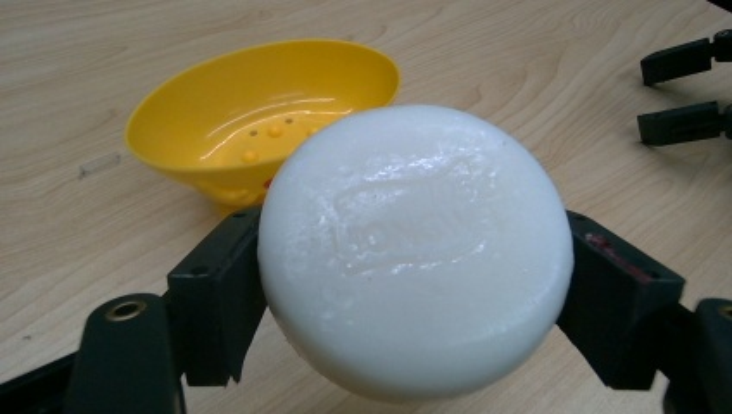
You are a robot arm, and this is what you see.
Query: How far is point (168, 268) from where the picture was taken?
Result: 7.0 inches.
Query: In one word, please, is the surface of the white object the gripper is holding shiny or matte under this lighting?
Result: Shiny
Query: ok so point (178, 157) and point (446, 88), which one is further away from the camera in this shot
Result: Point (446, 88).
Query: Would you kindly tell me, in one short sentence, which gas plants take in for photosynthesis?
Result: Plants take in carbon dioxide for photosynthesis.
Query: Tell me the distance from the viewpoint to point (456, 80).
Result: 11.0 inches.
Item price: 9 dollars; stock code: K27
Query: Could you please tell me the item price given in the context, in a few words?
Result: 9 dollars
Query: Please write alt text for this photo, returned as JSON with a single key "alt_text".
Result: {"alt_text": "A robot gripper holding a round white bar that looks like soap, with a yellow oval dish behind it on a wood-grain table."}
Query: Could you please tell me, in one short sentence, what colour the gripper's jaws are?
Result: The gripper's jaws are black.
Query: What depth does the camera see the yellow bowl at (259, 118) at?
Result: 7.8 inches.
